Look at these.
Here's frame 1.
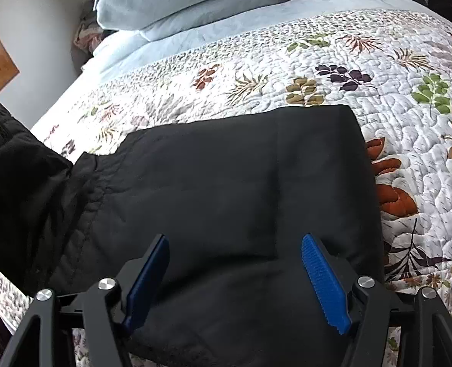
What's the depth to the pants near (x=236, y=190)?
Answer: 16.3 centimeters
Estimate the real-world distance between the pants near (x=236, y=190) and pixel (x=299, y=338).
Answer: 10.4 centimeters
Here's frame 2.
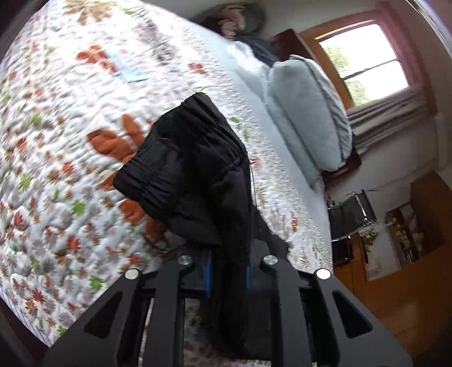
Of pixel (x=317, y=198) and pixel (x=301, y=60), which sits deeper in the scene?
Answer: pixel (x=317, y=198)
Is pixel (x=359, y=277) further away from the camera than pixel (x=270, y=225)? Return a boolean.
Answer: true
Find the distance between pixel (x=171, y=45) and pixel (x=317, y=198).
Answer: 126.3 centimeters
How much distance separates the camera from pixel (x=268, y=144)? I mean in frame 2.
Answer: 69.5 centimeters
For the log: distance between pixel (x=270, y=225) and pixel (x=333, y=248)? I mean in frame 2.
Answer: 152.9 centimeters
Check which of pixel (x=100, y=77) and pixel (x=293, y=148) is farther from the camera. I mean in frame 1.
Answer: pixel (x=100, y=77)
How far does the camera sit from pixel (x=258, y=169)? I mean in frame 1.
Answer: 16.6 centimeters
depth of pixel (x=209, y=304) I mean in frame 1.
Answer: 12.3 centimeters
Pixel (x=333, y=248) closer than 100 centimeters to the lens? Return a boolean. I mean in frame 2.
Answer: false
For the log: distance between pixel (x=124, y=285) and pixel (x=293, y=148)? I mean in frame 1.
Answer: 14.0 centimeters
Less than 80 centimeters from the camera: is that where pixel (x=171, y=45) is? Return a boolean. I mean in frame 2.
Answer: true
